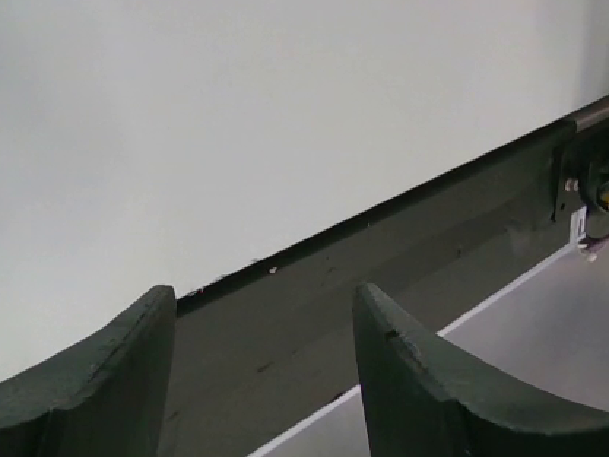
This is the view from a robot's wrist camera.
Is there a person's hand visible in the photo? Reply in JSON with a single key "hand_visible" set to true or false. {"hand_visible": false}
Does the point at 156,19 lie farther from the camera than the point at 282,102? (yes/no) No.
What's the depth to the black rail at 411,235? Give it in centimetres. 39.2
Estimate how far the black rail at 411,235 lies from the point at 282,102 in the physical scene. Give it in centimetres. 14.8
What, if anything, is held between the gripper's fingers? The gripper isn't holding anything between its fingers.
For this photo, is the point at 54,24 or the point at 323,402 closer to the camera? point at 54,24
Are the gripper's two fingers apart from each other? Yes, there is an open gap between the two fingers.
